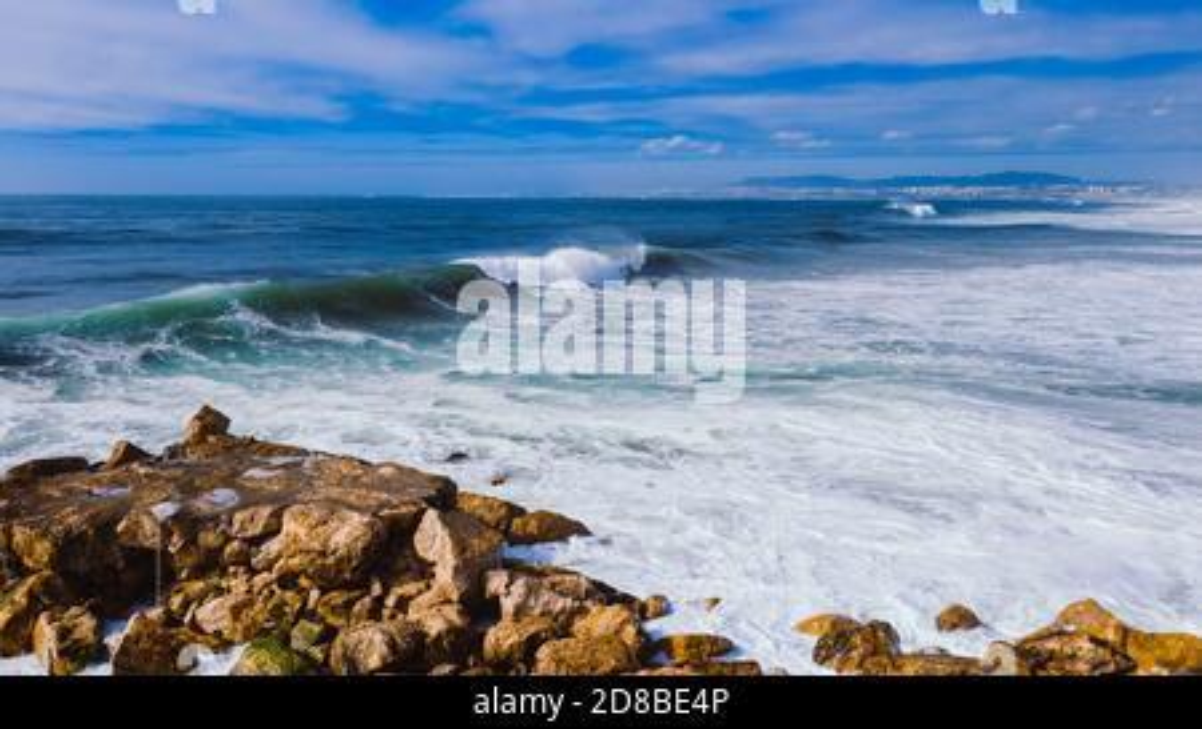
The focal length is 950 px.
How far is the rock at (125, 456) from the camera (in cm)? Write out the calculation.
Opposite edges: (105, 465), (150, 454)
Real size ≈ 38.2 cm
Size in pixels = √((150 − 105)² + (465 − 454)²) = 46 px
Distance = focal length × real size ÷ size in pixels = 950 × 38.2 ÷ 46 = 788.9 cm
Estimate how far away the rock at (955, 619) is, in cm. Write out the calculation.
Opposite edges: (934, 622), (980, 618)
Real size ≈ 28.1 cm
Size in pixels = √((980 − 934)² + (622 − 618)²) = 46 px
Distance = focal length × real size ÷ size in pixels = 950 × 28.1 ÷ 46 = 580.3 cm
